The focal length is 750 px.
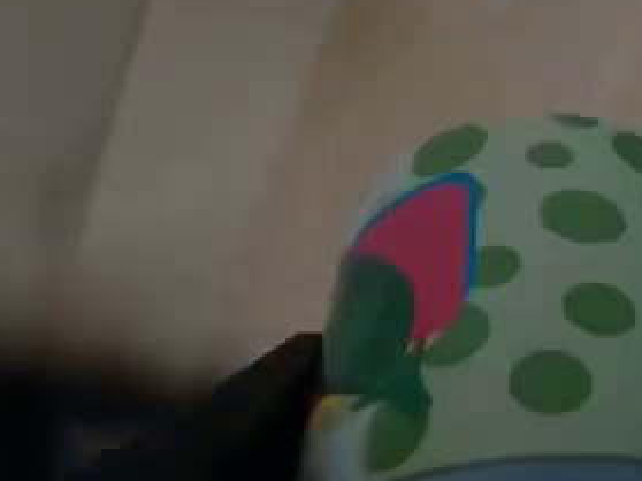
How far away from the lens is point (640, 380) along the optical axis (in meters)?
0.07

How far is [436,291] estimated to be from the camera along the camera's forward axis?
0.277 feet

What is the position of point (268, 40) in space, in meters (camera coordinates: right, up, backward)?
(-0.015, 0.061, -0.233)

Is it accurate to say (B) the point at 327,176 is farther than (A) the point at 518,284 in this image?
Yes

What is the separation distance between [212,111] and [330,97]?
36mm

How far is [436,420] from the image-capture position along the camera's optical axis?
0.07 metres

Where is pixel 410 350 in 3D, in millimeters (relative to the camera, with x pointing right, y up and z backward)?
(10, -12, -79)

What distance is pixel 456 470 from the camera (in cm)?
6.4

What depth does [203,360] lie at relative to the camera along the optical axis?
286mm

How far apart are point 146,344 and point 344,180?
92mm

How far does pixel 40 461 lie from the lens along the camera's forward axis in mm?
272

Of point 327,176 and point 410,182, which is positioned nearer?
point 410,182

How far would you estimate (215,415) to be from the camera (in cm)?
7.9

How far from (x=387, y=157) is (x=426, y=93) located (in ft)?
0.08

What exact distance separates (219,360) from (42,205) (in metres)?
0.08

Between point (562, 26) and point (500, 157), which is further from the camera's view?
point (562, 26)

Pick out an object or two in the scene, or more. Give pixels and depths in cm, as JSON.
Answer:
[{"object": "green-dotted can", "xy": [555, 376], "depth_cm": 6.9}]

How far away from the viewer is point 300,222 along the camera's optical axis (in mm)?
264
